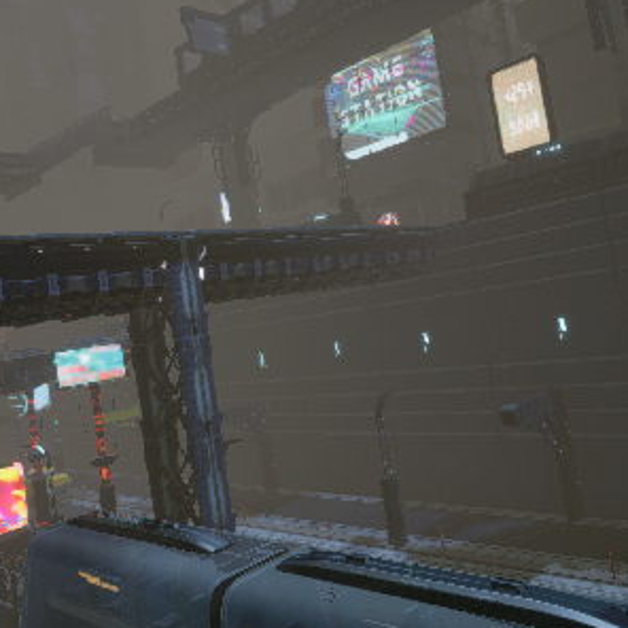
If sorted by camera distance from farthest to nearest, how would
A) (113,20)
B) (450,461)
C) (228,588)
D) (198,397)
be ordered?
(113,20) → (450,461) → (198,397) → (228,588)

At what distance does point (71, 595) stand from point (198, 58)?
5789 cm

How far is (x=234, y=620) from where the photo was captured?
40.9ft

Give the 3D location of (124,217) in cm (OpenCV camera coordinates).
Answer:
(-2122, -1130, 7809)

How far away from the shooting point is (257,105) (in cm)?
4232

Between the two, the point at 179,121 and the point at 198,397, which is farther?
the point at 179,121

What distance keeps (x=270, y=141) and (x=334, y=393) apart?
31.2 meters

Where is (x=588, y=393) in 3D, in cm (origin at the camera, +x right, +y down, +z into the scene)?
(1032, 288, 2503)

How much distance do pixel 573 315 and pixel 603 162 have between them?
583 cm

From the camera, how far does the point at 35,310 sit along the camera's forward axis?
18.0 m

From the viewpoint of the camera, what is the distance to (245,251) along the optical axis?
72.1 ft

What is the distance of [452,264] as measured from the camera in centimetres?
2870

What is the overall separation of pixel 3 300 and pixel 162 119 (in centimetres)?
3101

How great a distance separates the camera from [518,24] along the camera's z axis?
3614 cm

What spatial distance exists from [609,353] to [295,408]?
1757cm

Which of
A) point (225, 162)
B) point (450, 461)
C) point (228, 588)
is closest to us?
point (228, 588)

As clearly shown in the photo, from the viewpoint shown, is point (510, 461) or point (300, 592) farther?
point (510, 461)

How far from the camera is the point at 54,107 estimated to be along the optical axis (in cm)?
8040

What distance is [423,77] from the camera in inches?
1612

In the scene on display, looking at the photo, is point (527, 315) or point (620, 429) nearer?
point (620, 429)

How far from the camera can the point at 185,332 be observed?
66.7ft

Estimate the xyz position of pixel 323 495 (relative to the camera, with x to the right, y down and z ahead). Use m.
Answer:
(0.64, 9.04, 35.79)

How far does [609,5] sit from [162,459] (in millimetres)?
23737
